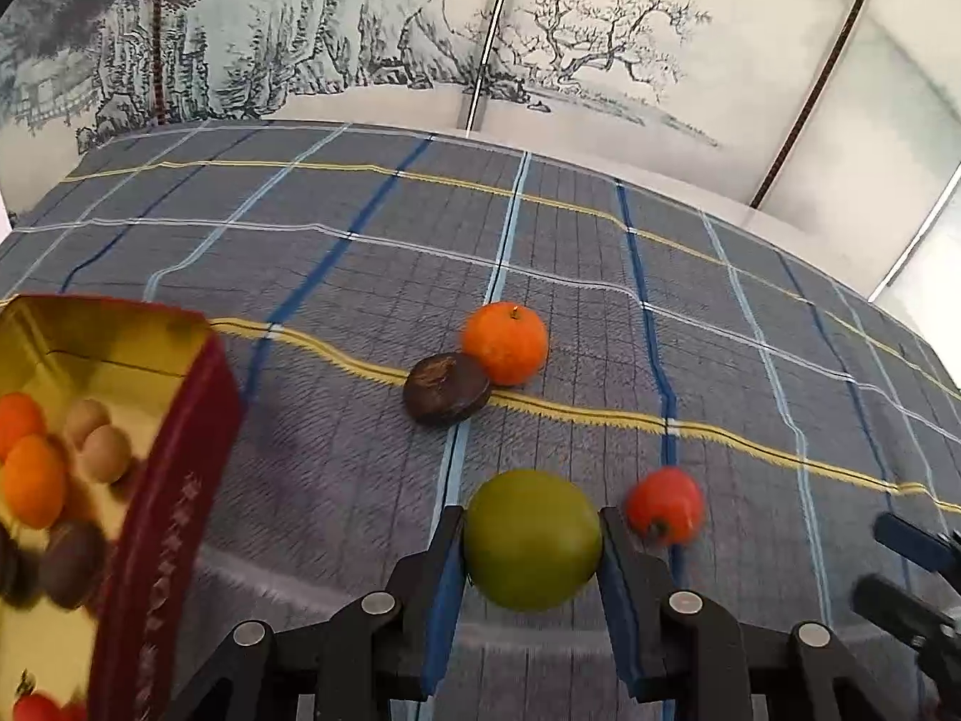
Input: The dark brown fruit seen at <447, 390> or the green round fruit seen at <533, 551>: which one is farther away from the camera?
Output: the dark brown fruit
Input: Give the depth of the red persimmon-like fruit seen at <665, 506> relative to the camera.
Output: roughly 16.8 centimetres
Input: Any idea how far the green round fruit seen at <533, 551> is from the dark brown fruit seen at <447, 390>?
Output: roughly 9.4 centimetres
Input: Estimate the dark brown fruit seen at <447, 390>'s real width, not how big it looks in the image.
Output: roughly 3.8 centimetres
